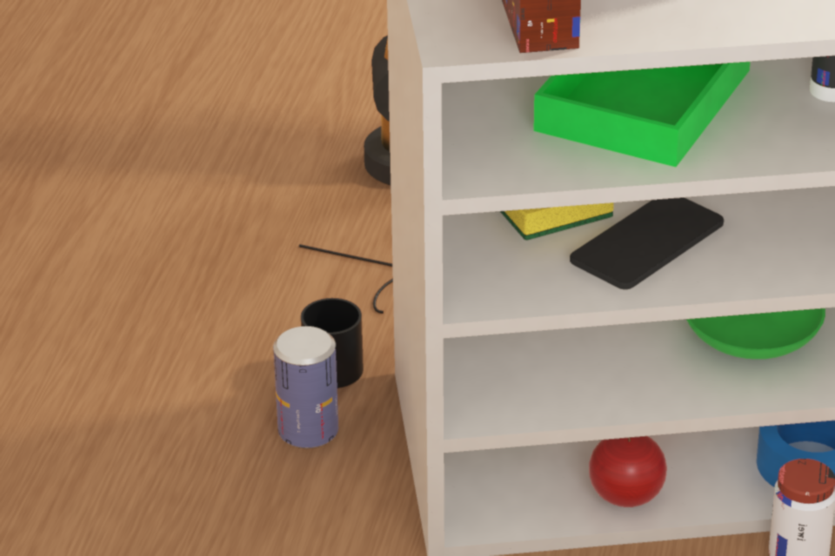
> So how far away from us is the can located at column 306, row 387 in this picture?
2.59 m
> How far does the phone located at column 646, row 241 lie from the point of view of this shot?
2.42 m
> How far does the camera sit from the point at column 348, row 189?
3.05 m
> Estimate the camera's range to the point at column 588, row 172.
2.27 m
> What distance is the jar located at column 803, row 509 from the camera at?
2.42 m
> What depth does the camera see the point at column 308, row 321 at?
2.74 m
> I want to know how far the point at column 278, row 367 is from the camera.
2.59 m
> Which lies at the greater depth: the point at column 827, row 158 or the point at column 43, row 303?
the point at column 43, row 303
